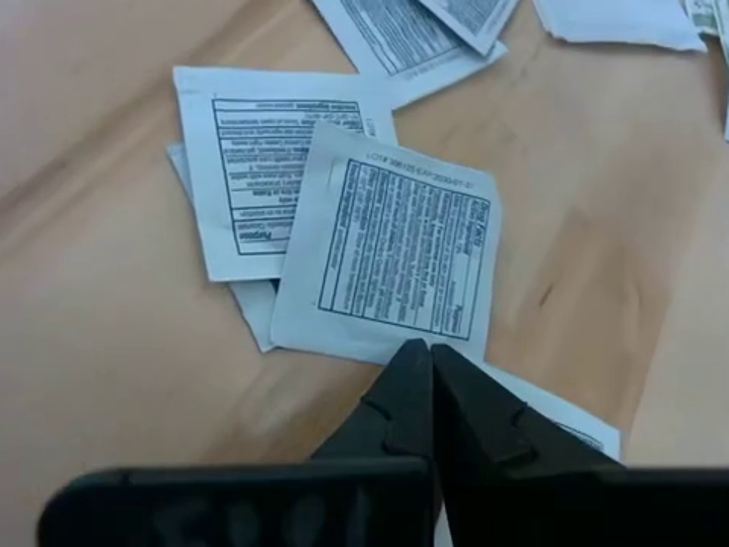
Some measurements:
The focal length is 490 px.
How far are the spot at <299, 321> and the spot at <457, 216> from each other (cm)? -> 4.5
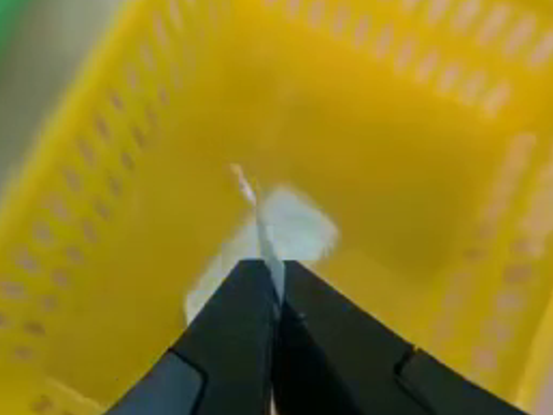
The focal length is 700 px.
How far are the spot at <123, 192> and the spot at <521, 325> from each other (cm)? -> 10.7
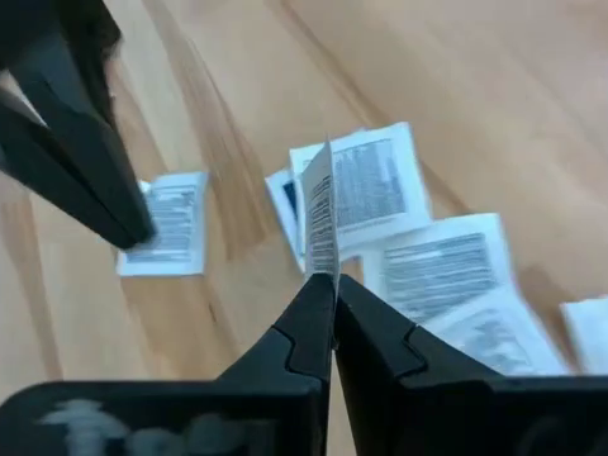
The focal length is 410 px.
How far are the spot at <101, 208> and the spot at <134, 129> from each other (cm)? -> 13.3
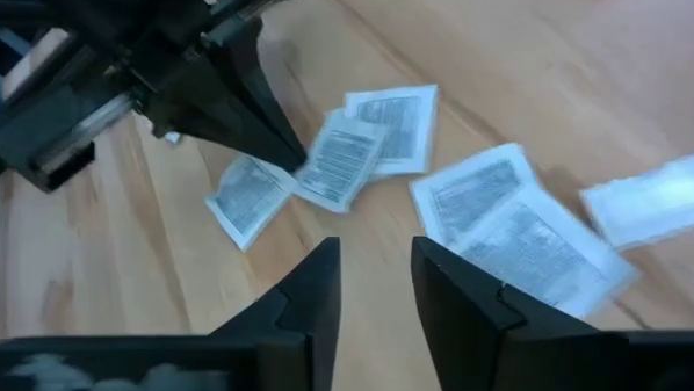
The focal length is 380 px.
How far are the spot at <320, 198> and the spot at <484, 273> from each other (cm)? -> 12.8
